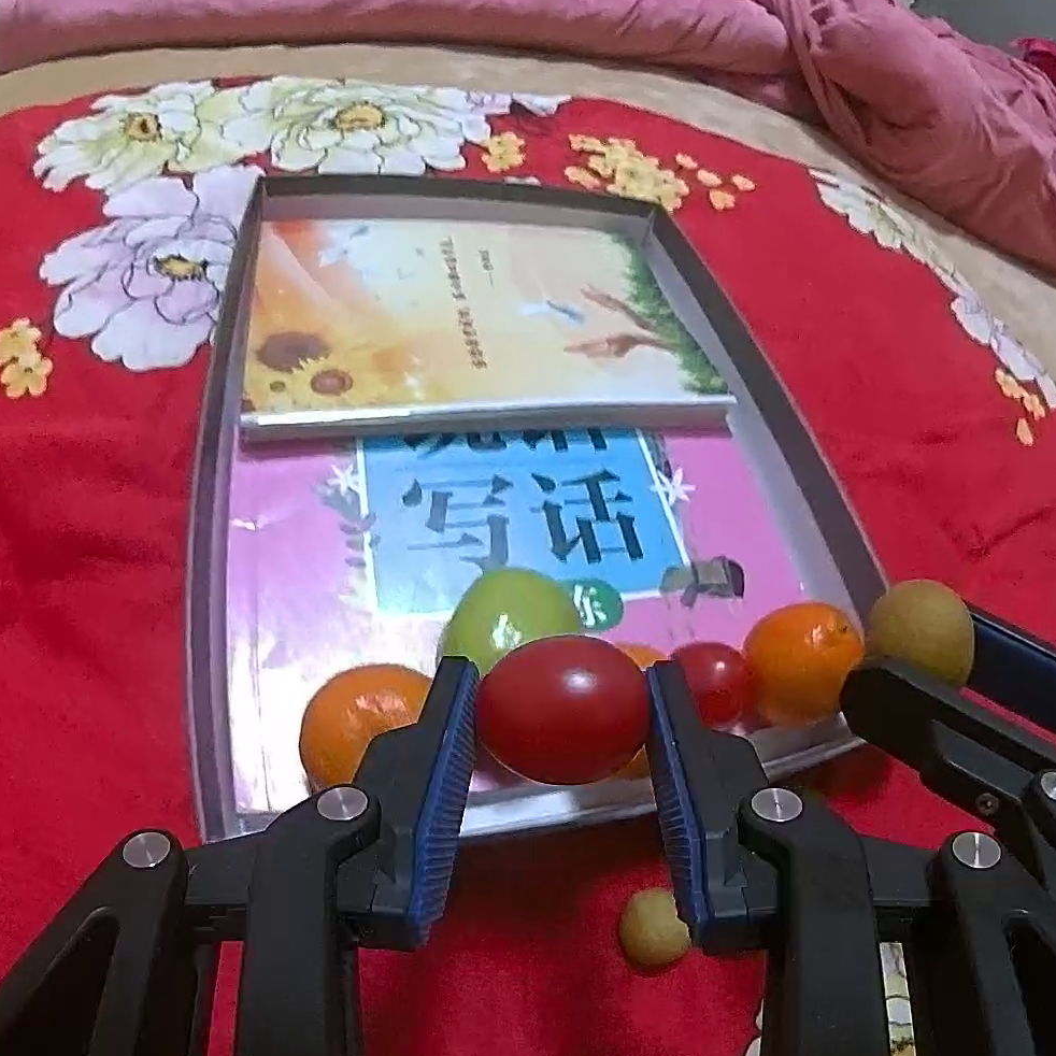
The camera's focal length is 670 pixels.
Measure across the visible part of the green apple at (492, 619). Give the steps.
Real size ≈ 3.8 cm
Opposite edges: (441, 642), (566, 588)
Size in the image = √((566 - 441)² + (642 - 588)²) = 136 px
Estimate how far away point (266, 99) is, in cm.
35.5
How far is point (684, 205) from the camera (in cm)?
39.5
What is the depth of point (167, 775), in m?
0.151
